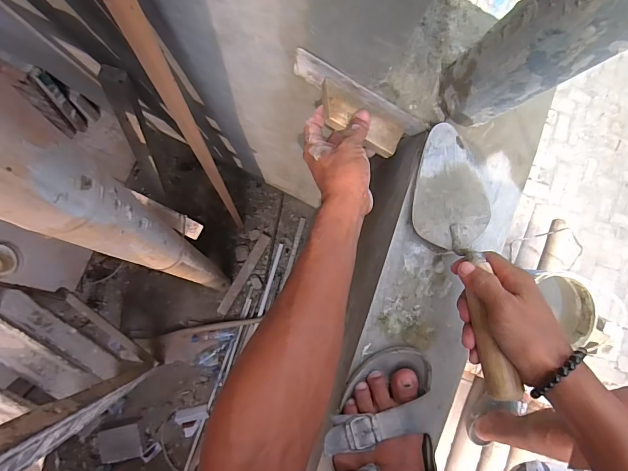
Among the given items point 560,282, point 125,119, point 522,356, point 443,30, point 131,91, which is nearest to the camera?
point 522,356

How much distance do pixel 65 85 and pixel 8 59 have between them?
0.563ft

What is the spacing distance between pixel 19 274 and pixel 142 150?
3.451ft

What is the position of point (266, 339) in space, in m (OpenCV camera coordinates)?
(-0.036, 0.081, 0.301)

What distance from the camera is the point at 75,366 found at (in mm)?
903

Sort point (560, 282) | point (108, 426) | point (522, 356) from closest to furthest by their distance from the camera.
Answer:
point (522, 356)
point (560, 282)
point (108, 426)

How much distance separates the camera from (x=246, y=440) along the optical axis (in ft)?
0.868

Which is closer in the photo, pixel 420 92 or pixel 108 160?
pixel 420 92

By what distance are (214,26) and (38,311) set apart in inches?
44.83

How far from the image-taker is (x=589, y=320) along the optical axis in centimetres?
76.8

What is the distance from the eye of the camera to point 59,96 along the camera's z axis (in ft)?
5.175

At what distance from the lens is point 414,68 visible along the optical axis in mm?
403

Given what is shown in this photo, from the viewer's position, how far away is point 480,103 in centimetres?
35.2

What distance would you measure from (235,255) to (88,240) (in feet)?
5.061

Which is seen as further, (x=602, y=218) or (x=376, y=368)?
(x=602, y=218)

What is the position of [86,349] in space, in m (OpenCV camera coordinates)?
(-0.688, 0.348, 1.227)

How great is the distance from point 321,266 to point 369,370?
144mm

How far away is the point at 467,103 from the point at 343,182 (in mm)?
147

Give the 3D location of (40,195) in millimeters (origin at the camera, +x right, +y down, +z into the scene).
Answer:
(-203, -30, 305)

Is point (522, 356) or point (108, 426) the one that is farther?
point (108, 426)

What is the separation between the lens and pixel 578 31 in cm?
22.5

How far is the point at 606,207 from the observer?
229.7 centimetres

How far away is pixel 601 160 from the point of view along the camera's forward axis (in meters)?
2.238
